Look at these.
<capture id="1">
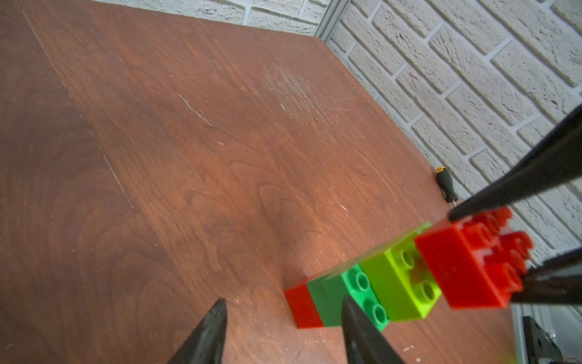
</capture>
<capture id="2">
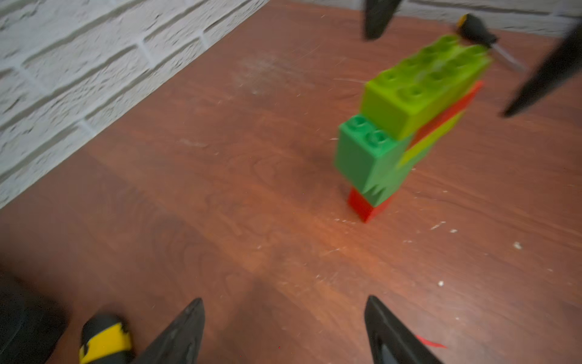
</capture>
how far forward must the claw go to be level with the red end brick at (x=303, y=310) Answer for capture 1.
4.3 centimetres

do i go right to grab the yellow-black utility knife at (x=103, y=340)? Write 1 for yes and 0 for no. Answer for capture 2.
0

